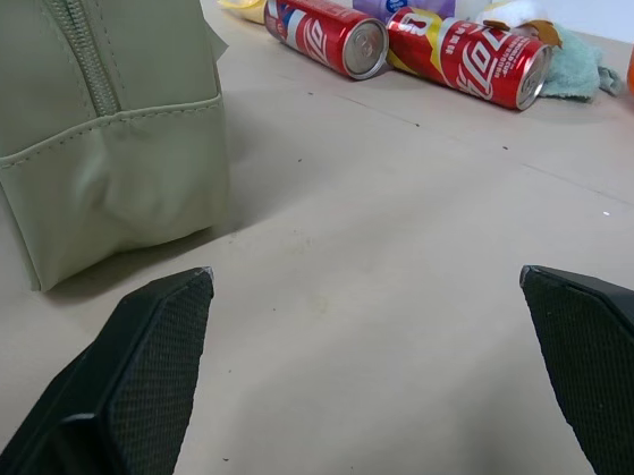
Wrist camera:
dist the surface at column 423, row 48 to the top zipper at pixel column 75, row 32	0.317 m.
camera depth of the surface at column 357, row 118	0.362 m.
the surface at column 234, row 223–the surface at column 318, row 279 distance	0.062 m.
depth at the surface at column 128, row 22	0.166 m.
spatial distance the surface at column 180, row 347 to the surface at column 619, row 454	0.074 m.
the top zipper at pixel column 75, row 32 distance to camera	0.158 m.
farther from viewpoint the surface at column 423, row 48 vs the surface at column 619, row 454	The surface at column 423, row 48.
